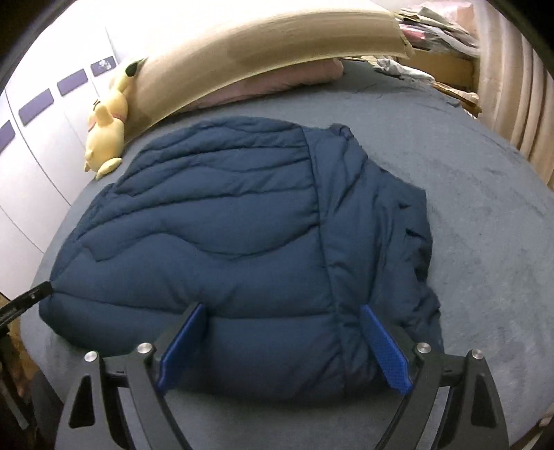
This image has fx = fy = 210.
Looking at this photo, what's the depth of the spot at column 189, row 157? It's 0.20 meters away.
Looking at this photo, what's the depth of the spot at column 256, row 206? It's 0.13 meters away.
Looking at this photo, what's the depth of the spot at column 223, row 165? It's 0.18 meters away.
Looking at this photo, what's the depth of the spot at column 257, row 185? It's 0.15 meters away.
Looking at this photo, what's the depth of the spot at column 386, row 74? It's 0.47 meters away.
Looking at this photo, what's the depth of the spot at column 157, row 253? It's 0.12 meters away.
